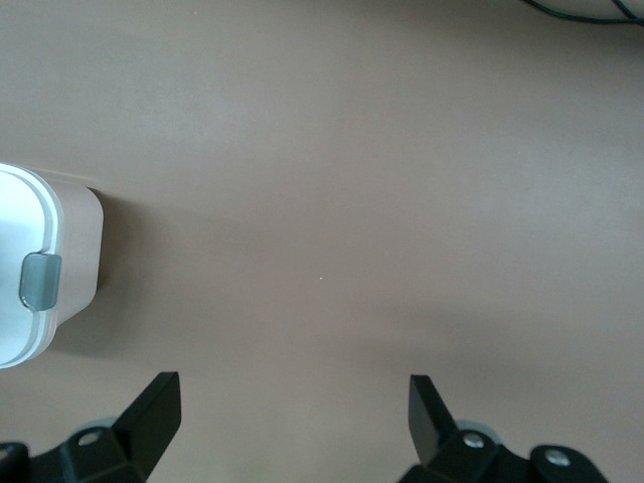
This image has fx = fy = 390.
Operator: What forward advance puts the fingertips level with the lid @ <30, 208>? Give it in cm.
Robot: ~27.9 cm.
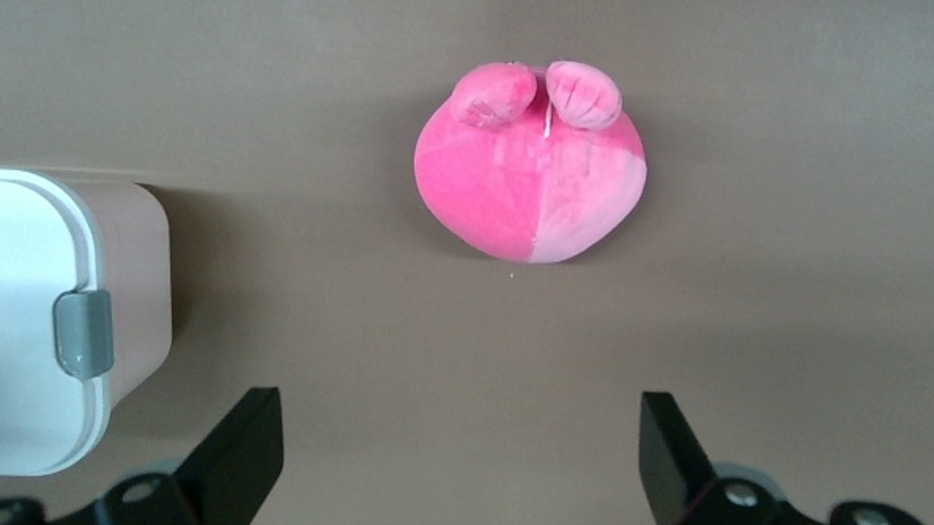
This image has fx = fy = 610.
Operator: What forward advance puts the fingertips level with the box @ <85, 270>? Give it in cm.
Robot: ~28.9 cm.
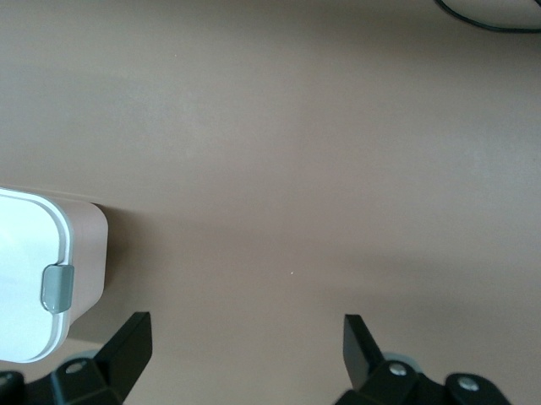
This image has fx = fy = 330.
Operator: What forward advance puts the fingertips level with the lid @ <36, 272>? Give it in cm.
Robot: ~27.4 cm.
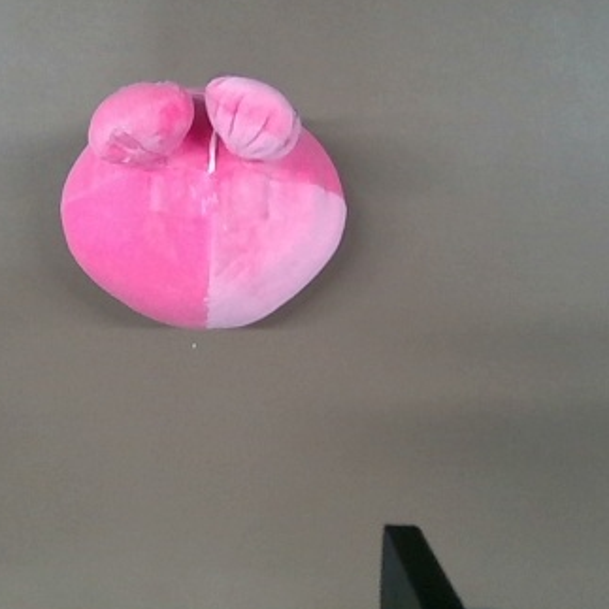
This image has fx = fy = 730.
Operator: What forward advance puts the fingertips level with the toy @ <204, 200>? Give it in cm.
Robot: ~27.4 cm.
